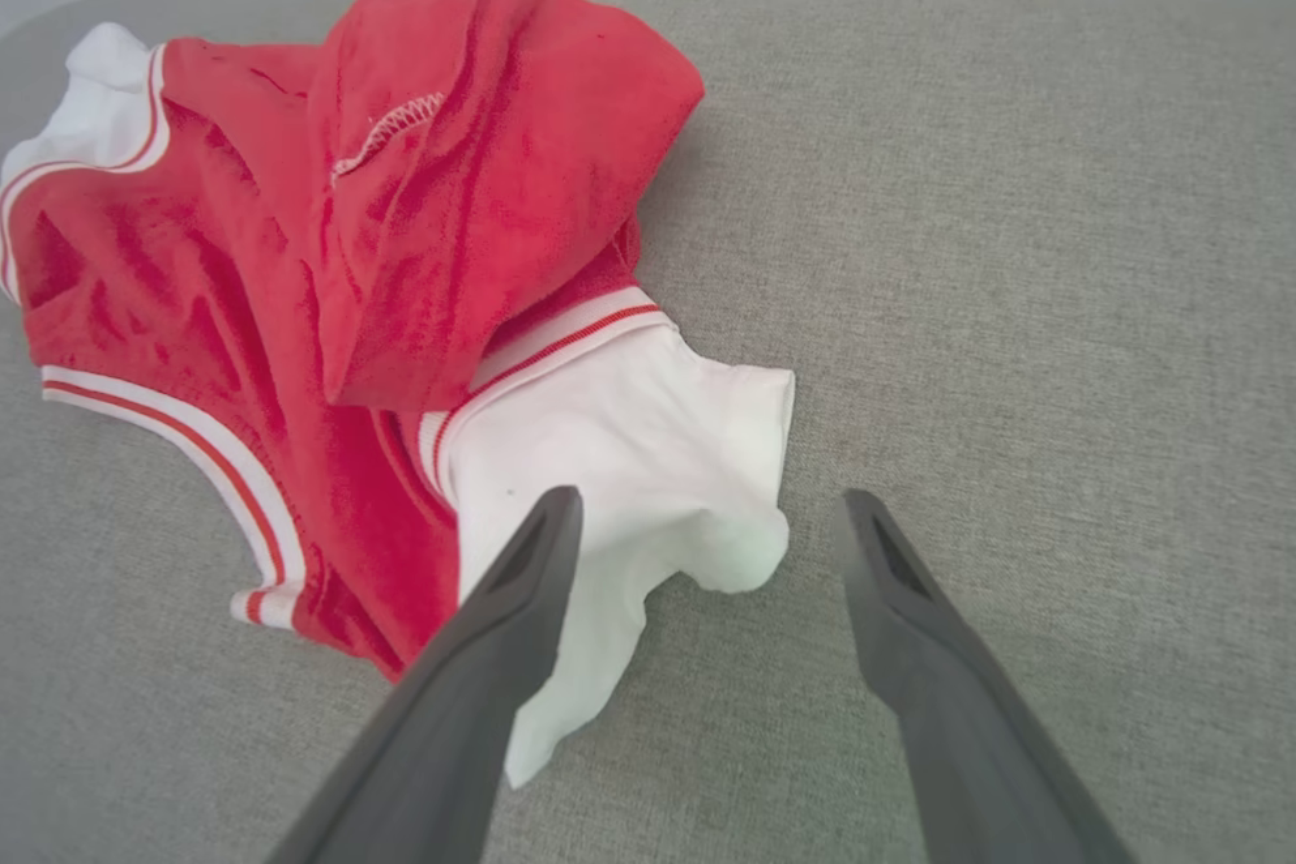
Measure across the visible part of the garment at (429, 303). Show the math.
Real size ≈ 20.2 cm
Edge pixels: (217, 488), (695, 73)
Size in the image = √((695 - 217)² + (488 - 73)²) = 633 px
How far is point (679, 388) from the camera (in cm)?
16.9
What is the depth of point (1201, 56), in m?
0.23
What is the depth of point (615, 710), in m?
0.17
